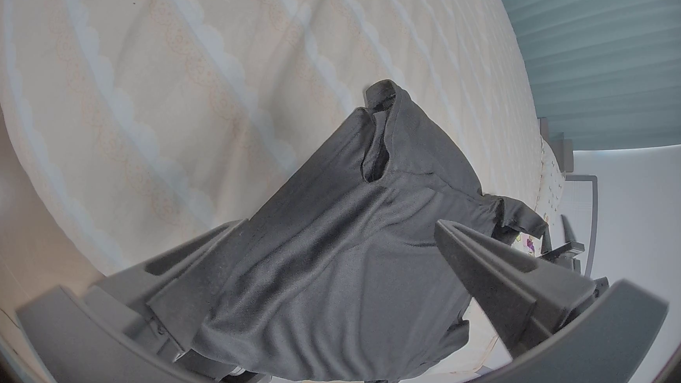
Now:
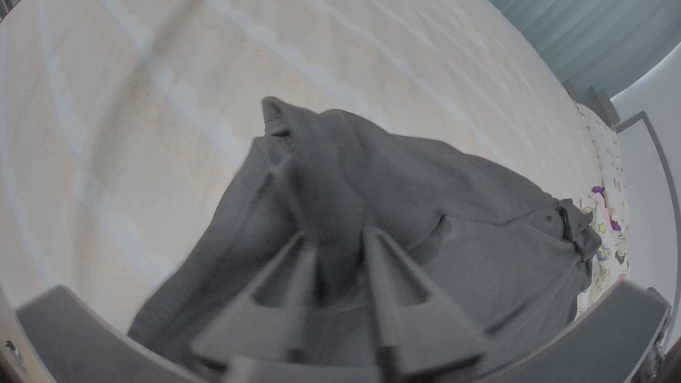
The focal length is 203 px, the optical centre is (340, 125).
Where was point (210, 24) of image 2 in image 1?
[339, 8]
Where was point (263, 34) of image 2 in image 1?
[371, 32]
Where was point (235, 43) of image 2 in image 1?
[355, 35]
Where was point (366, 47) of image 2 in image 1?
[422, 60]
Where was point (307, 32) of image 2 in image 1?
[395, 39]
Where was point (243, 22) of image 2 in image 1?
[360, 16]
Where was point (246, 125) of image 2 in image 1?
[360, 98]
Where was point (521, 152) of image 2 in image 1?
[480, 158]
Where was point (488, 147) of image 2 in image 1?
[463, 147]
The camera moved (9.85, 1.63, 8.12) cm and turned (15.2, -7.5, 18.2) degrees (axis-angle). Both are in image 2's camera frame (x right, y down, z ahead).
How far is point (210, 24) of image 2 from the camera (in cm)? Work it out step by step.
Match in image 1: (339, 8)
Lens distortion: too large to triangulate
Depth by eye ≈ 13.3 cm
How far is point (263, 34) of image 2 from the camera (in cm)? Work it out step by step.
Match in image 1: (371, 32)
Lens distortion: too large to triangulate
Depth by eye ≈ 14.5 cm
